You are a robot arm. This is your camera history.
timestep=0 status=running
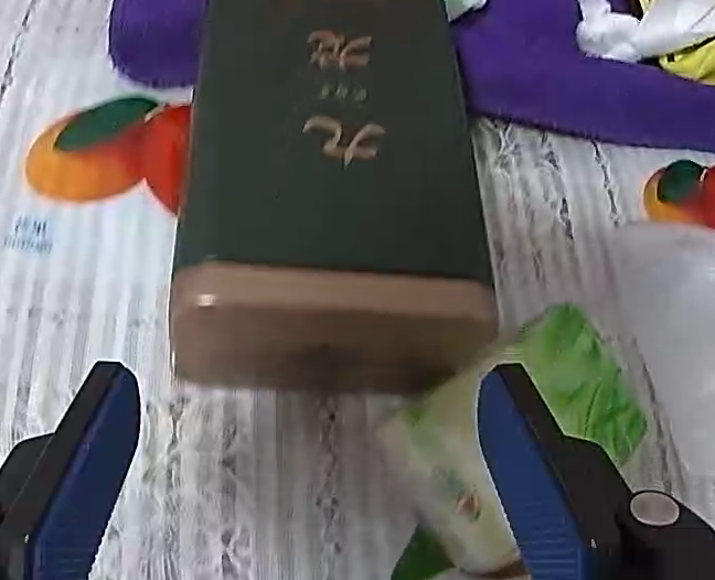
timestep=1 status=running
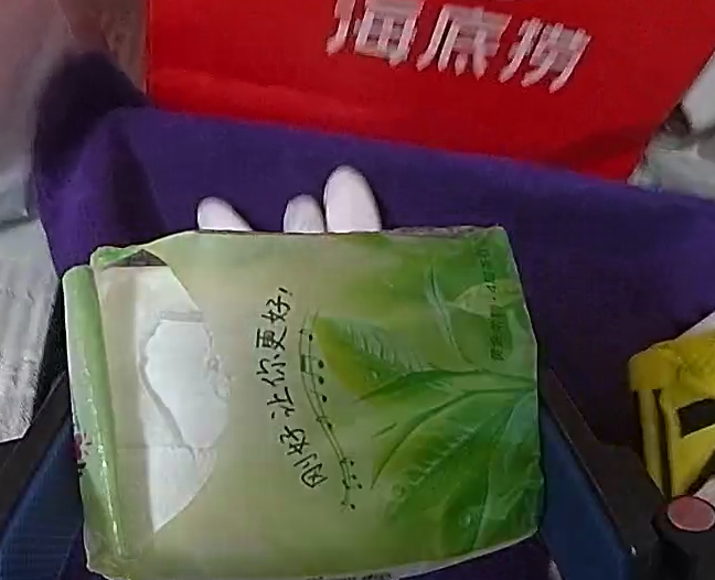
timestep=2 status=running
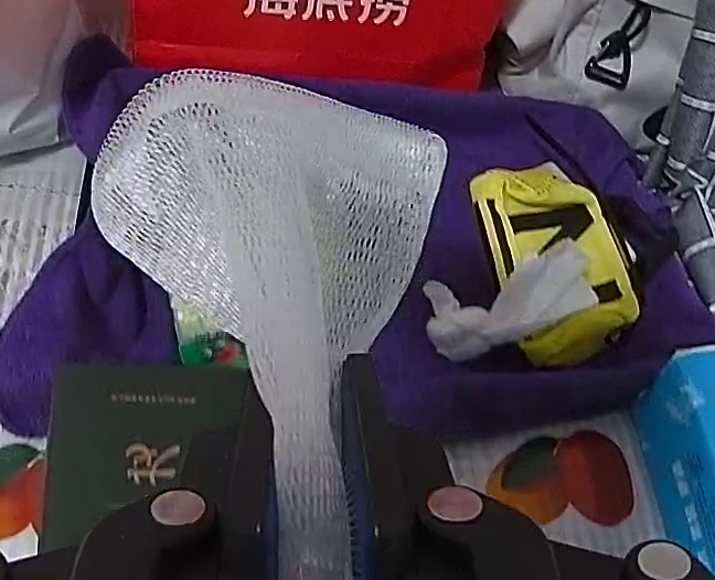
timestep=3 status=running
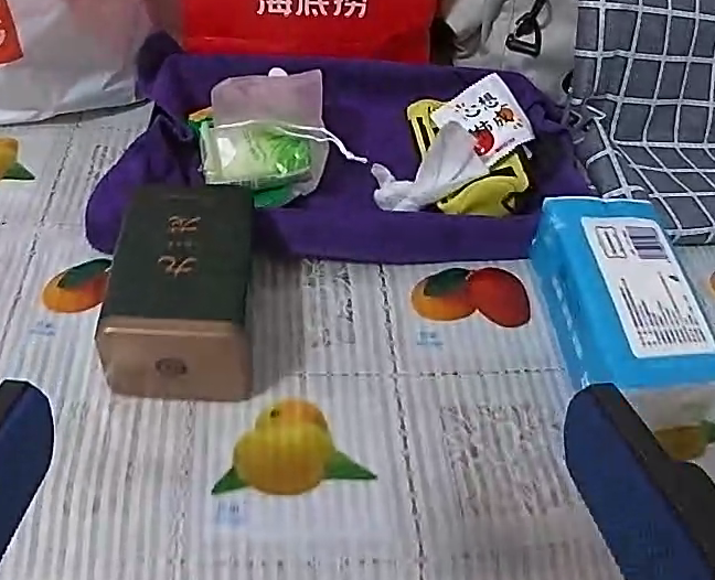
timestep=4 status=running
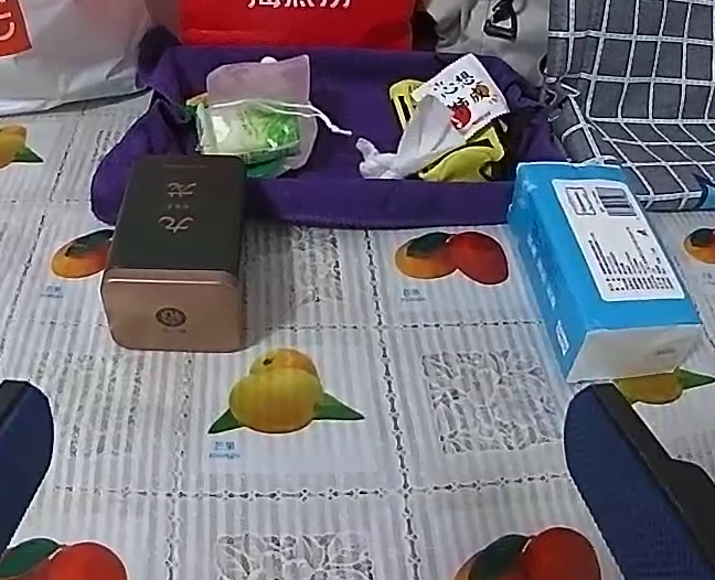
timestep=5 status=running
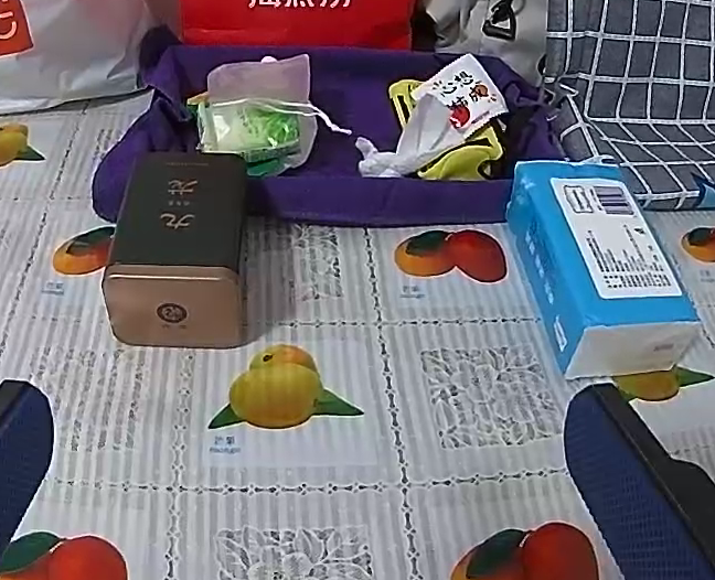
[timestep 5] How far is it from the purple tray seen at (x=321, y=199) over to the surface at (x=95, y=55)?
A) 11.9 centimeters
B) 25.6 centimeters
B
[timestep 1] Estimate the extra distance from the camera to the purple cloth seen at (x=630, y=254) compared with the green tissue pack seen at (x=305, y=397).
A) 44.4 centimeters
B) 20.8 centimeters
B
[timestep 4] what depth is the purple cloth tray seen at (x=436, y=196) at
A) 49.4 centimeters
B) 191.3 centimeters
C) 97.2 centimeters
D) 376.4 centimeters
A
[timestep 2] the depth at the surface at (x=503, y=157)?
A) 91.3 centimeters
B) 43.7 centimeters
B
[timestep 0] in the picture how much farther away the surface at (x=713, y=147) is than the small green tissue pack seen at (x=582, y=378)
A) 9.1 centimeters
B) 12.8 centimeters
A
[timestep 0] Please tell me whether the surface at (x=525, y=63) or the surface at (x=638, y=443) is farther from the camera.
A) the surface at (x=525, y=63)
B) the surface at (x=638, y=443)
A
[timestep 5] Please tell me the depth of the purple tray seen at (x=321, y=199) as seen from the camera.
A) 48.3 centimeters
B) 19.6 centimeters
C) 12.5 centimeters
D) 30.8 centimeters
A
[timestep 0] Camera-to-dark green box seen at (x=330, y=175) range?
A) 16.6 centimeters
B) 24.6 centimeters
A
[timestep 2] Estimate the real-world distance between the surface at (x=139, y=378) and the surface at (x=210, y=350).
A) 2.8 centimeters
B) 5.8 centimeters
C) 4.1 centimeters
B
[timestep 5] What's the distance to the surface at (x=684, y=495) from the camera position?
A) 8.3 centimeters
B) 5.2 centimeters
A
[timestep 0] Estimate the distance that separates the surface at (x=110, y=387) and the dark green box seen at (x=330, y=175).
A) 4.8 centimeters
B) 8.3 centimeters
B
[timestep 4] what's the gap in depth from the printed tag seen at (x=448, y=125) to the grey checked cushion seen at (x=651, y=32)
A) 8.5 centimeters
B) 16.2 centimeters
A
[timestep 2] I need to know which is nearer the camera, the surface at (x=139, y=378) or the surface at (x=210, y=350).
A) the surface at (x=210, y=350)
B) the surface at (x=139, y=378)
B
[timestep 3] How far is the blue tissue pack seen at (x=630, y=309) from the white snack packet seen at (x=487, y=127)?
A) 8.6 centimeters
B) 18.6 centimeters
B
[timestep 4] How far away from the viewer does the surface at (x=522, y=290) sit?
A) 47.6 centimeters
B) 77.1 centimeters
A
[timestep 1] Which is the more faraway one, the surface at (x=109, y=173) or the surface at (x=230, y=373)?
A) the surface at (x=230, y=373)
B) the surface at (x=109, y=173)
B
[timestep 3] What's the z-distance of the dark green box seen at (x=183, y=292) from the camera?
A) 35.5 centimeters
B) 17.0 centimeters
A
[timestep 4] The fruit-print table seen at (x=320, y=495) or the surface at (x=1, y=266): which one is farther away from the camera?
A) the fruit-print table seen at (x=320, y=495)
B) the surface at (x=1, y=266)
B
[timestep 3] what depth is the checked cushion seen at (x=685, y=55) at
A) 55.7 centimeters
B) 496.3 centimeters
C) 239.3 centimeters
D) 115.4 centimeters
A
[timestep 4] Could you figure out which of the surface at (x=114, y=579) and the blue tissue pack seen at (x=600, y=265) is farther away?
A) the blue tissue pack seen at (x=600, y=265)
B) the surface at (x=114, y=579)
A
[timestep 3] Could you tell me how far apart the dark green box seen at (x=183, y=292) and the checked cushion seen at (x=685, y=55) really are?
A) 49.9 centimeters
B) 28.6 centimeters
A
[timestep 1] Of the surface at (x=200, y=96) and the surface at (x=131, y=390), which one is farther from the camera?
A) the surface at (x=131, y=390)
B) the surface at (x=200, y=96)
B
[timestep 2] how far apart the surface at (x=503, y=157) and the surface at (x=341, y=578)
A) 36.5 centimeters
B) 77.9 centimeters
A
